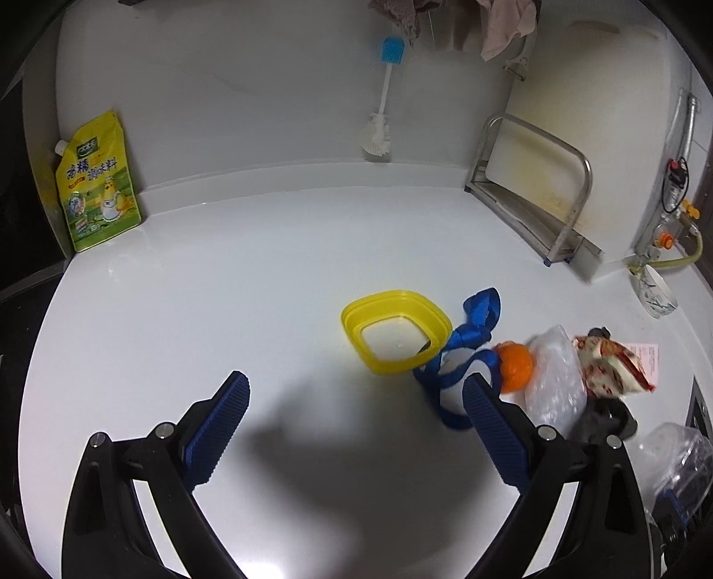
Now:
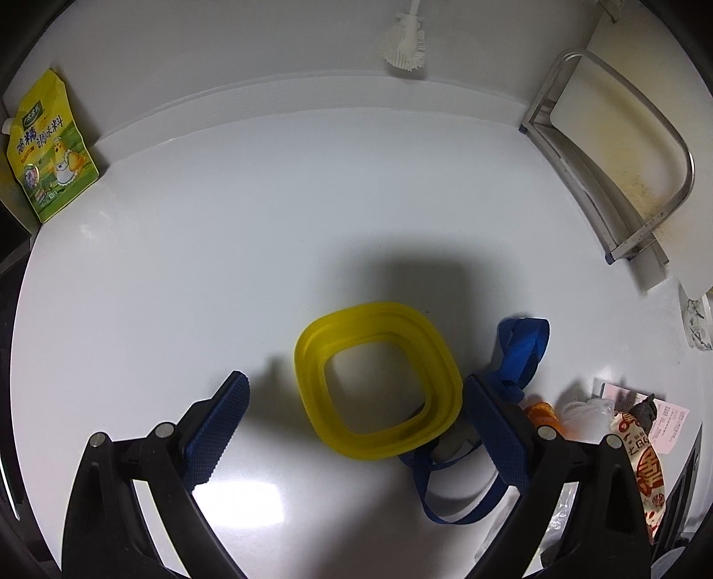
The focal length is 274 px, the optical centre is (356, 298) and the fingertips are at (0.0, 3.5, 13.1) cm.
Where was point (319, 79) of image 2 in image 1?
[318, 166]
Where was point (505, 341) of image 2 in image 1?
[471, 310]
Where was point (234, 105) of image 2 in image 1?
[253, 182]
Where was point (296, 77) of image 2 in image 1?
[301, 163]
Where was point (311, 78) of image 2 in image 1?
[312, 164]
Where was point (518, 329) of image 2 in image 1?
[476, 298]
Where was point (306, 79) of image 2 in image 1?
[309, 165]
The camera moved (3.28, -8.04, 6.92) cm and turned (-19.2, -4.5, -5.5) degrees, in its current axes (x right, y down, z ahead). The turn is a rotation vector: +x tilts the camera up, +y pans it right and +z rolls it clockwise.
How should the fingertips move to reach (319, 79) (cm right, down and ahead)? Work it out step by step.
In image 1: (318, 166)
Lens distortion: too large to triangulate
Depth ≈ 20.4 cm
Right of the camera ≈ -3.7 cm
Down from the camera ≈ -21.6 cm
Offset = (right, down, depth) - fingertips = (-3.7, -21.6, 20.4) - (0.0, 3.5, 13.1) = (-3.7, -25.1, 7.3) cm
Between the fingers? no
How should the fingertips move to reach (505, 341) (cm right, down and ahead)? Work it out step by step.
In image 1: (471, 310)
Lens distortion: large, but it mostly cancels out here
Corrected for the turn = (471, 310) rotated by (19.2, 4.5, 5.5) degrees = (505, 228)
Disparity in y = 228 - 341 = -113 px
Pixels from centre = 228 - 298 = -70 px
Depth = (focal length · move down - pixels from centre · move ahead) / disparity = (274 · (-8.04) - (-70) · 6.92) / (-113) = (-2202.96 - (-484.4)) / (-113) = -1718.56 / (-113) = 15.2 cm
Right of the camera ≈ 9.3 cm
Down from the camera ≈ 2.7 cm
Offset = (right, down, depth) - fingertips = (9.3, 2.7, 15.2) - (0.0, 3.5, 13.1) = (9.3, -0.8, 2.1) cm
Between the fingers? no
